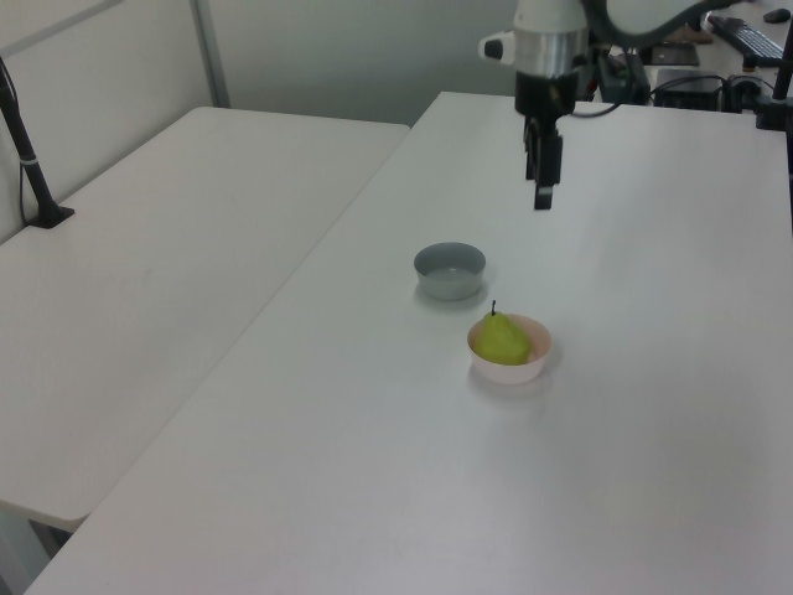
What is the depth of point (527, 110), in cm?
91.4
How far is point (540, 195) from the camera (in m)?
0.945
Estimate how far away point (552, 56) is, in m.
0.862
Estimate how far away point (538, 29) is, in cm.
85.1
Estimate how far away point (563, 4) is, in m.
0.834
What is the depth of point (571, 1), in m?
0.834
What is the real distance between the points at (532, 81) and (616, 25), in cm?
15.8
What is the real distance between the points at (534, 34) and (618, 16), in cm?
12.9
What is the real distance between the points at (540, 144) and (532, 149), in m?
0.043
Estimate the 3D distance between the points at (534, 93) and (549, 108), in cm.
2.5
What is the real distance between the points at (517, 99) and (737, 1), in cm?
26.8
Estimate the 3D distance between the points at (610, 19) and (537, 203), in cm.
26.4
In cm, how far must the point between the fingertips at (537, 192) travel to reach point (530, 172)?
4.4
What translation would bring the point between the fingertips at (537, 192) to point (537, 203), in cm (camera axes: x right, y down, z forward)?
-0.8, 2.0, -4.6
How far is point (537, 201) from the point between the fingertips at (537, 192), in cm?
5.1
